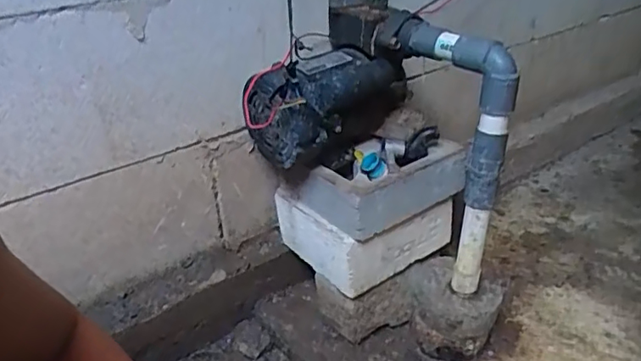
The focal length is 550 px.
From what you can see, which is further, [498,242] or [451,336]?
[498,242]

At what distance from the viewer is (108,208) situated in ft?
2.384

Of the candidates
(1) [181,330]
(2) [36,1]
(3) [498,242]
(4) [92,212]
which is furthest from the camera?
(3) [498,242]

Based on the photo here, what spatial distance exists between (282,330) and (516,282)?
401 mm

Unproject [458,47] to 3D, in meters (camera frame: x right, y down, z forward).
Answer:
(0.165, -0.160, 0.660)

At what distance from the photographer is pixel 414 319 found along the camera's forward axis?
822 mm

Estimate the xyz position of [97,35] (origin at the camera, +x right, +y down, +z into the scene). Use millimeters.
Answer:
(-252, -164, 625)

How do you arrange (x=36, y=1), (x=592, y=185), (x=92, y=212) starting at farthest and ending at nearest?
(x=592, y=185), (x=92, y=212), (x=36, y=1)

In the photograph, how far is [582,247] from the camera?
1002mm

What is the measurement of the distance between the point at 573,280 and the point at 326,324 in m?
0.429

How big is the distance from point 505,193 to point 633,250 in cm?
25.2

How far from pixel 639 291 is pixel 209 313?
69.5cm

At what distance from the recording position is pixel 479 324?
29.83 inches

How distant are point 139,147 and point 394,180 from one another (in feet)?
1.095

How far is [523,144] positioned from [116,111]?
815mm

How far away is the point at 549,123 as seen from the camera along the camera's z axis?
116.3 centimetres

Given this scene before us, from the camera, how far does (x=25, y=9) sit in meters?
0.573

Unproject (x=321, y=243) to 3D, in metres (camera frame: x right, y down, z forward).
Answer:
(0.002, 0.089, 0.778)

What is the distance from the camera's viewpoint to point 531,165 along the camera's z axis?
1206 mm

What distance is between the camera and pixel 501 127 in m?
0.652

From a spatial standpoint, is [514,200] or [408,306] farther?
[514,200]

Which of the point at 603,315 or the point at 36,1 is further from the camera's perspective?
the point at 603,315

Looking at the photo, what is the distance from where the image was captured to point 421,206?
2.539ft
